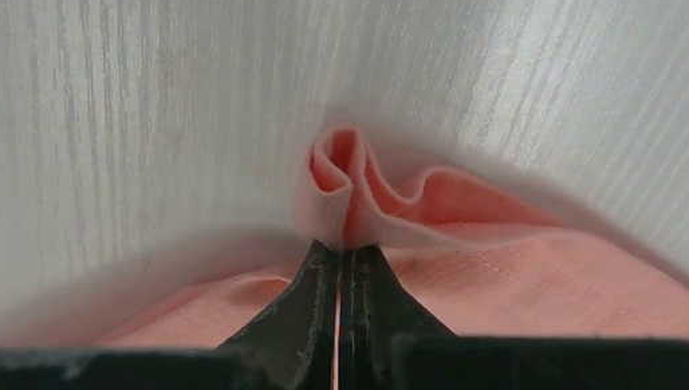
Input: What's the range from the camera to the spot at (38, 60), in centimetres?
Output: 12.0 cm
Input: distance from camera to the spot at (433, 91), in centimetres?
Output: 12.6 cm
Input: How far are the spot at (433, 91) and the spot at (38, 60) from each other, in centimetres?
Output: 8.4 cm
Input: What distance is there between the spot at (150, 339) and the spot at (676, 253), in centimetres?
Output: 14.9 cm
Input: Measure the spot at (212, 257) to the spot at (630, 217), straight line. Report lengths in centimetres.
Output: 11.0 cm
Input: the camera and the spot at (489, 239) more than 6.2 cm apart? Yes or no?
Output: Yes
Input: The spot at (630, 217) is how far from the camera, in centimetres?
Output: 14.9 cm
